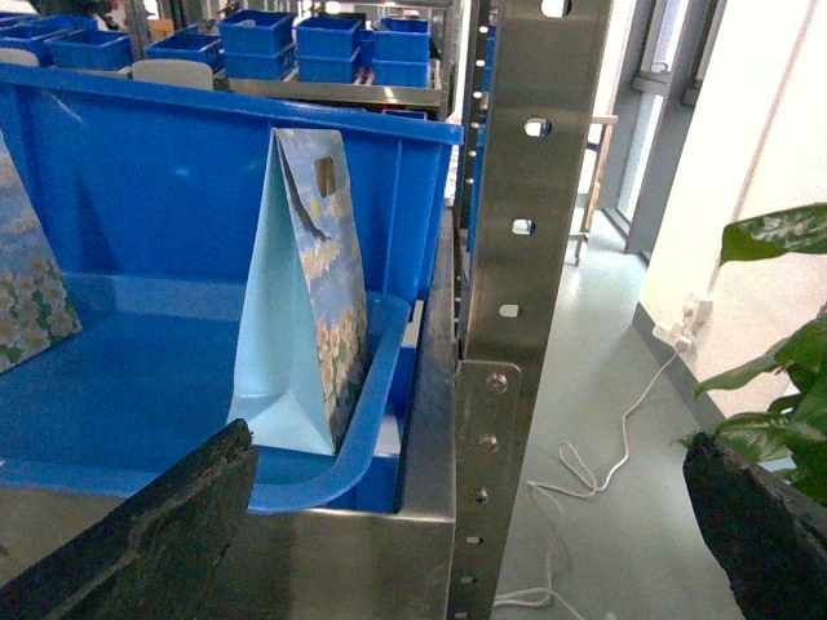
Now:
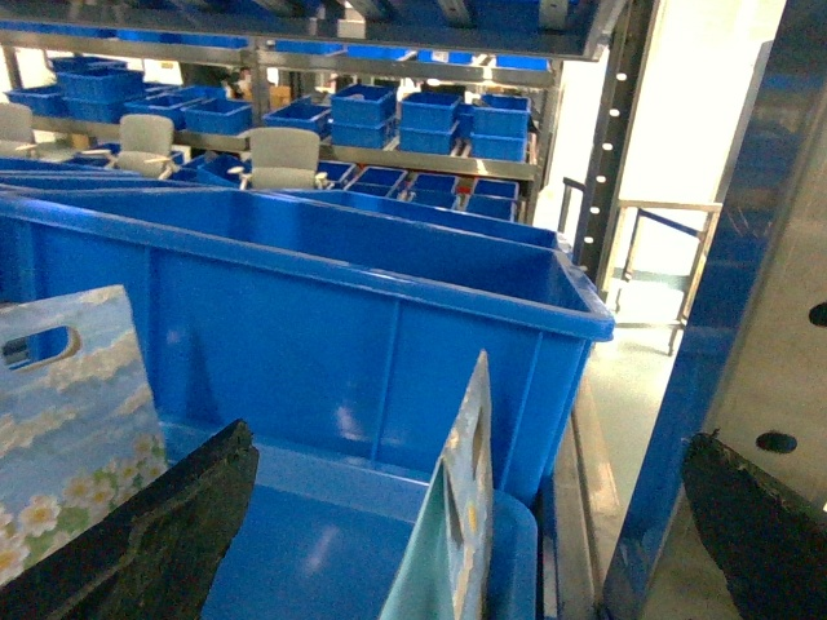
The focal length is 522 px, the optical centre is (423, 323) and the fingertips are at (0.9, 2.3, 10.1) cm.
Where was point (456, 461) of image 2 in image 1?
[293, 150]
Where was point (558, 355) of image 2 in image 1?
[419, 167]
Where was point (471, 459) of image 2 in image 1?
[314, 172]
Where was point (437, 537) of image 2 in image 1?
[284, 215]
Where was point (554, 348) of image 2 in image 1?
[415, 159]
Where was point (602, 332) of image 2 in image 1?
[452, 135]
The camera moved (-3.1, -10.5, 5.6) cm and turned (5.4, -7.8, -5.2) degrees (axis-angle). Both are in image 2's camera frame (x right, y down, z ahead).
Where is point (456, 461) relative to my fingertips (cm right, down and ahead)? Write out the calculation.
Same point in image 1: (293, 150)
Lens distortion: small
Corrected for the turn = (293, 150) rotated by (-5.4, 7.8, 5.2) degrees = (382, 199)
Shift in y = 199 - 461 = -262 px
Pixels from centre = 199 - 323 = -124 px
Depth = (focal length * move down - pixels from centre * move ahead) / shift = (522 * (-10.5) - (-124) * 5.6) / (-262) = (-5481 - (-694.4)) / (-262) = -4786.6 / (-262) = 18.3 cm
Right of the camera = (x - centre x) * depth / focal length = (456 - 423) * 18.3 / 522 = 1.2 cm
Down from the camera = (y - centre y) * depth / focal length = (461 - 323) * 18.3 / 522 = 4.8 cm
Offset = (right, down, depth) - fingertips = (1.2, 4.8, 18.3) - (0.9, 2.3, 10.1) = (0.3, 2.5, 8.2) cm
Is that point where the fingertips would close? no
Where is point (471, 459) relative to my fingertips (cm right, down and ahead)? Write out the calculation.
Same point in image 1: (314, 172)
Lens distortion: small
Corrected for the turn = (314, 172) rotated by (-5.4, 7.8, 5.2) degrees = (399, 220)
Shift in y = 220 - 459 = -239 px
Pixels from centre = 220 - 323 = -103 px
Depth = (focal length * move down - pixels from centre * move ahead) / shift = (522 * (-10.5) - (-103) * 5.6) / (-239) = (-5481 - (-576.8)) / (-239) = -4904.2 / (-239) = 20.5 cm
Right of the camera = (x - centre x) * depth / focal length = (471 - 423) * 20.5 / 522 = 1.9 cm
Down from the camera = (y - centre y) * depth / focal length = (459 - 323) * 20.5 / 522 = 5.3 cm
Offset = (right, down, depth) - fingertips = (1.9, 5.3, 20.5) - (0.9, 2.3, 10.1) = (1.0, 3.0, 10.4) cm
Is that point where the fingertips would close? no
